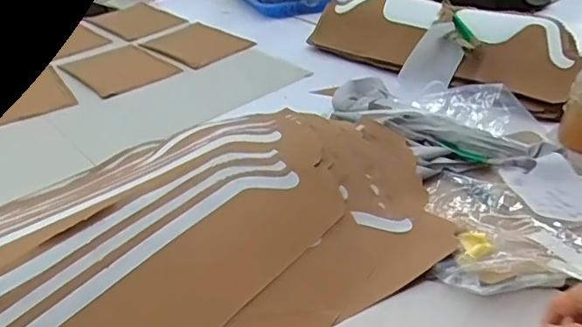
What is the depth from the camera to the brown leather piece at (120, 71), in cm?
92.5
